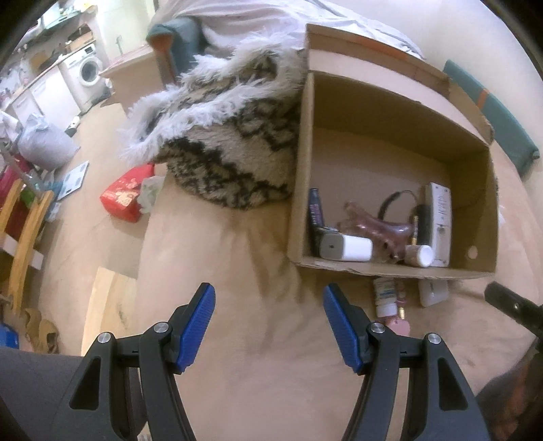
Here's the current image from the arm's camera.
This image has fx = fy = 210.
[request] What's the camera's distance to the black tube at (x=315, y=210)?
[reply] 24.1cm
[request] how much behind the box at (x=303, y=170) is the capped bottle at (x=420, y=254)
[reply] 4.4cm
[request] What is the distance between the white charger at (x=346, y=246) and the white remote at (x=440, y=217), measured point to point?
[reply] 17.7cm
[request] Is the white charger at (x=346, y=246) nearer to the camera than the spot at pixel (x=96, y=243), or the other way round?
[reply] the white charger at (x=346, y=246)
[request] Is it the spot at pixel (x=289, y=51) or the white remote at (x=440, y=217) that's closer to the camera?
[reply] the spot at pixel (x=289, y=51)
